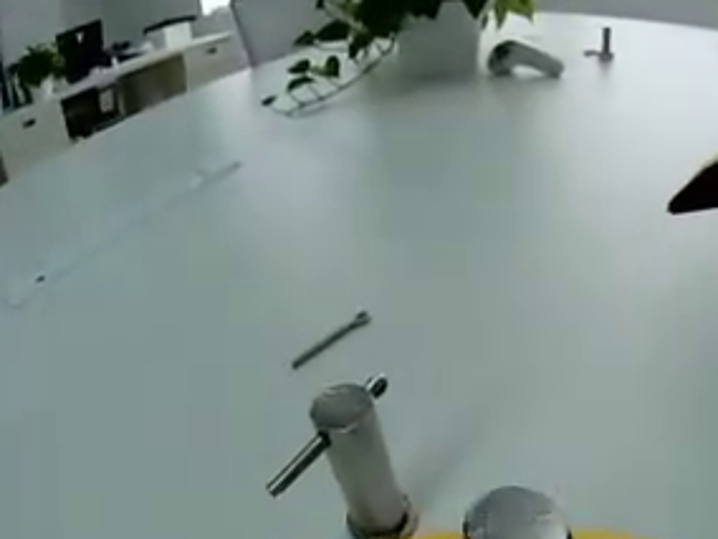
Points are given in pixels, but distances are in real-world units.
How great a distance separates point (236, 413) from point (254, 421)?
0.043 feet

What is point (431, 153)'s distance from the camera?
0.512m

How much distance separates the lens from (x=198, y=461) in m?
0.230

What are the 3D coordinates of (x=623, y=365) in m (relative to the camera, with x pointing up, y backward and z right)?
(-0.046, -0.228, 0.124)

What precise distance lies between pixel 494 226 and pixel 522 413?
176 millimetres

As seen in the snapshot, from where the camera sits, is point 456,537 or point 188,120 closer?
point 456,537

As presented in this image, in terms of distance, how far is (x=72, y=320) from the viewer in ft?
1.199

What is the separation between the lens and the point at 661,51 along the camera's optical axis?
0.951 m

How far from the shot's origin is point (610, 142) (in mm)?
485

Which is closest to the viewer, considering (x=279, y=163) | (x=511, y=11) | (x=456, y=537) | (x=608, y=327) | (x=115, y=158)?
(x=456, y=537)

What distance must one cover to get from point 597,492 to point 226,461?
160 millimetres

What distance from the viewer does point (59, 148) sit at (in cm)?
242.2

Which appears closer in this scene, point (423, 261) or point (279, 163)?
point (423, 261)

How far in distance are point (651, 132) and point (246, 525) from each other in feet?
1.758

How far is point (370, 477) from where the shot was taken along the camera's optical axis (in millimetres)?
160

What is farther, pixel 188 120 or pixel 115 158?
pixel 188 120

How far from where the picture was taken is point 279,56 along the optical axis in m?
1.362

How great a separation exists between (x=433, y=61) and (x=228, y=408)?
71.2 cm

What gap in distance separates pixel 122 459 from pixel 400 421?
144mm

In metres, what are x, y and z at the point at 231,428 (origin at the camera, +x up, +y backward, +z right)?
(-0.074, -0.245, -0.064)

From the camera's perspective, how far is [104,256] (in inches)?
17.69

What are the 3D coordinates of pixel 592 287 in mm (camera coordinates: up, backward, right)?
(-10, -285, 133)

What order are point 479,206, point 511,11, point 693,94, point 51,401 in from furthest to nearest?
point 511,11 > point 693,94 > point 479,206 > point 51,401
